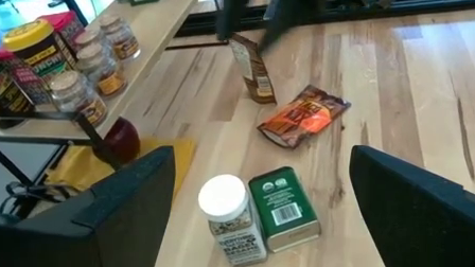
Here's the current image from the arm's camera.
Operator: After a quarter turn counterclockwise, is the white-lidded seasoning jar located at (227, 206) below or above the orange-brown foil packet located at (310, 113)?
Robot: Below
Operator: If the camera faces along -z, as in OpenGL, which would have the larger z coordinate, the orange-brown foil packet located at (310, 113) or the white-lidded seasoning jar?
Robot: The white-lidded seasoning jar
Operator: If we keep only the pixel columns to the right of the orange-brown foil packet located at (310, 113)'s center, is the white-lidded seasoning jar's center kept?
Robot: No
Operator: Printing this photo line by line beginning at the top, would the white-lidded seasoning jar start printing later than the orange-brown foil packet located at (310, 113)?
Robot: Yes
